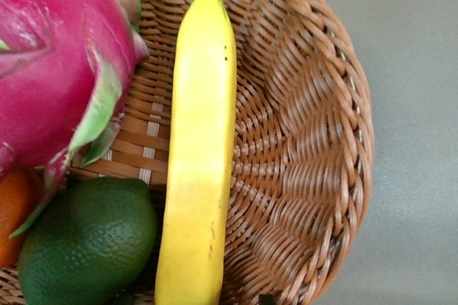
**Question:** Can you estimate how wide the green fruit actually is, in inches?
**Answer:** Close to 2.9 in.

